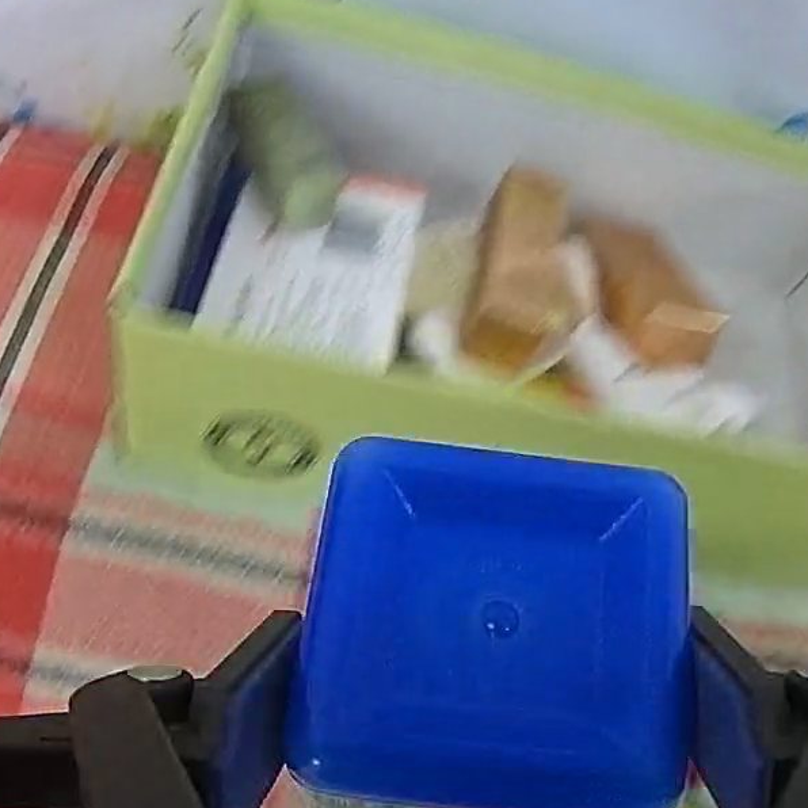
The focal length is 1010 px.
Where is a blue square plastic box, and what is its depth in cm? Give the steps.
Location: (490, 698)
Edge pixels: (301, 634), (690, 679)
Apparent size = √((690 - 301)² + (679 - 634)²) = 392 px
Physical size ≈ 5.2 cm
Depth = focal length × physical size / apparent size = 1010 × 5.2 / 392 = 13.4 cm
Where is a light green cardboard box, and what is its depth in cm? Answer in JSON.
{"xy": [799, 240], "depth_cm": 43.0}
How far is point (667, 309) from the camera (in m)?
0.366
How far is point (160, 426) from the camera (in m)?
0.296
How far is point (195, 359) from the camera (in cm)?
26.6
